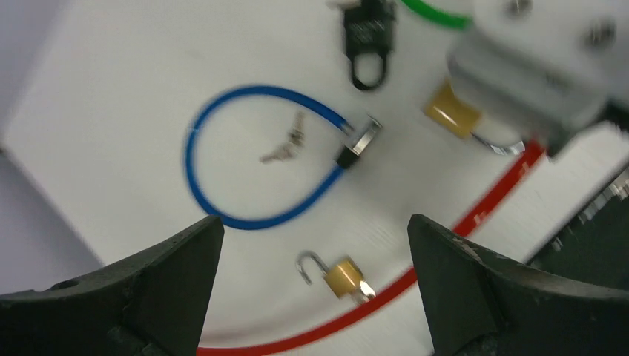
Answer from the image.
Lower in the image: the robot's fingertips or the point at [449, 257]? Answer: the point at [449, 257]
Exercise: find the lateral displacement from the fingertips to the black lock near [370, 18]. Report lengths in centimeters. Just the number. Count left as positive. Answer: -5.5
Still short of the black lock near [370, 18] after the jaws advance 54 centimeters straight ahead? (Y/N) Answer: N
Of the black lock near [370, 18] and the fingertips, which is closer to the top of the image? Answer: the black lock near [370, 18]
